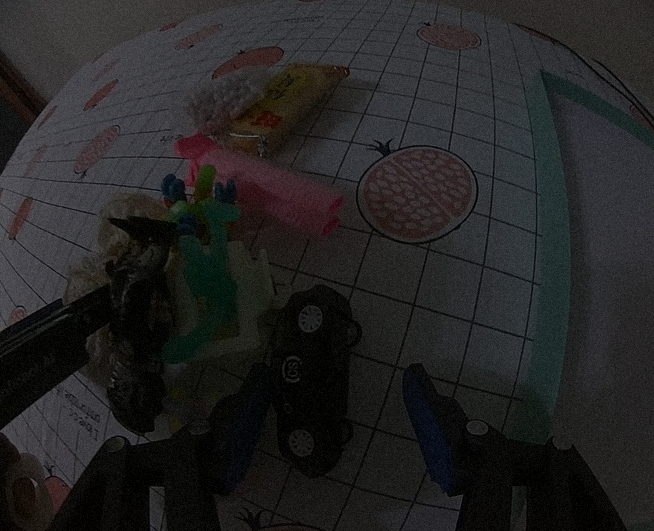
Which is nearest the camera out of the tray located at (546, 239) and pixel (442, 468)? Pixel (442, 468)
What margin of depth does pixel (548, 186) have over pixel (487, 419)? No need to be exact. 23 mm
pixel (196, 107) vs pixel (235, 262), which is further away Pixel (196, 107)
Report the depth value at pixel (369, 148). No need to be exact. 162 mm
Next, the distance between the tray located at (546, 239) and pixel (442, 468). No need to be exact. 123 mm
